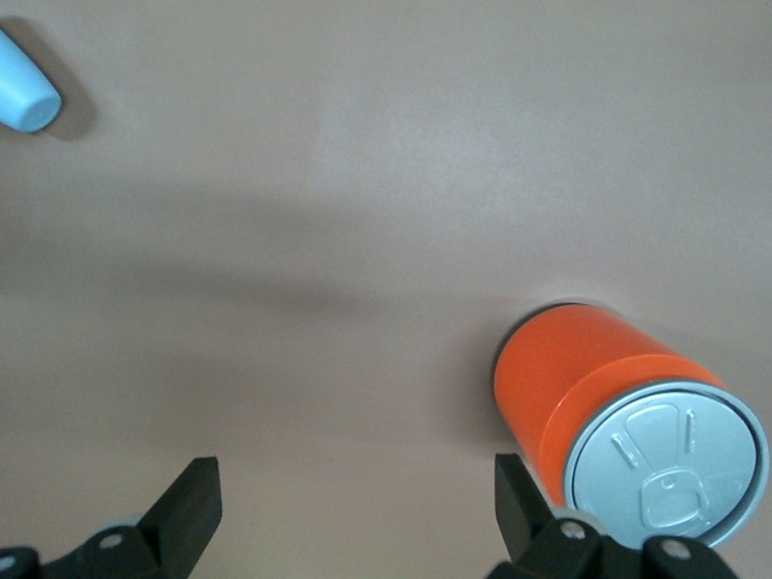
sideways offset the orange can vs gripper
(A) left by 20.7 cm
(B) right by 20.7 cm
(B)
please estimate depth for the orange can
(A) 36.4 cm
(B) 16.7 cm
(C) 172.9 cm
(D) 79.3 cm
(A)
